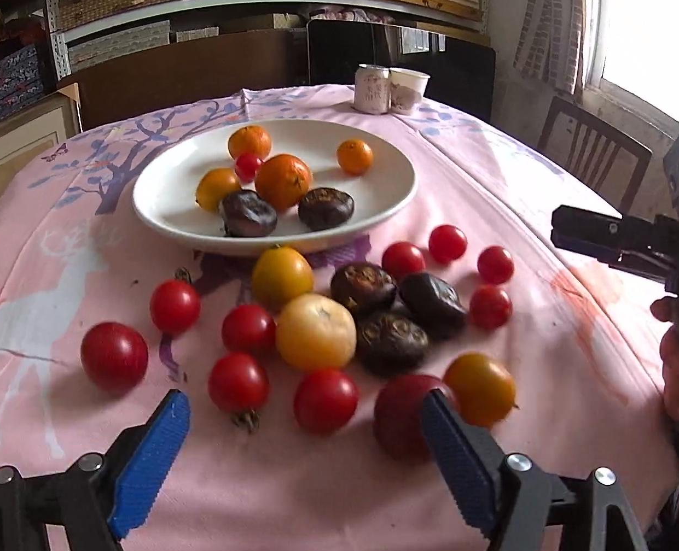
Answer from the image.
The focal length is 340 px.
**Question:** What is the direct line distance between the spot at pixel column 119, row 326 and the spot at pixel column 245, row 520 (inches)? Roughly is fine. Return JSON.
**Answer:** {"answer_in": 5}

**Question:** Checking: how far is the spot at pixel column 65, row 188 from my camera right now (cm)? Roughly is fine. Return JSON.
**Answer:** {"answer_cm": 32}

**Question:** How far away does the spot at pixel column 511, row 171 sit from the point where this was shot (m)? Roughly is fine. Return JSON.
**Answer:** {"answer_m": 0.41}

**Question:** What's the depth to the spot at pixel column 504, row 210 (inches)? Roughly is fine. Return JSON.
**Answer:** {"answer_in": 13}

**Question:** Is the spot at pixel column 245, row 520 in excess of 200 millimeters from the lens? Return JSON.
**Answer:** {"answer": false}

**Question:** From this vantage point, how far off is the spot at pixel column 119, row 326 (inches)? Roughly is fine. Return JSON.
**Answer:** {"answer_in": 6}

